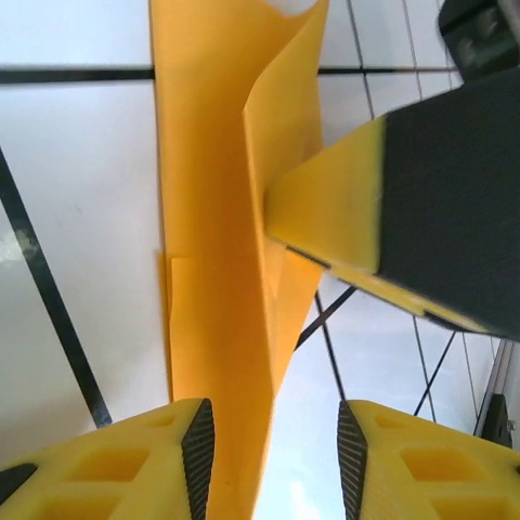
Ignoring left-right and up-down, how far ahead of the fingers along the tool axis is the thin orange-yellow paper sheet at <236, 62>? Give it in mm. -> 92 millimetres.
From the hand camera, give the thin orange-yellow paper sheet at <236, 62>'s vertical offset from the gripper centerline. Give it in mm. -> 69 millimetres up.
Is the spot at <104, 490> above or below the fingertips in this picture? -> Below.
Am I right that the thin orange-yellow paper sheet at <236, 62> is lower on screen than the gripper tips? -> No.
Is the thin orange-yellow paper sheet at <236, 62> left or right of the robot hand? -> Left.
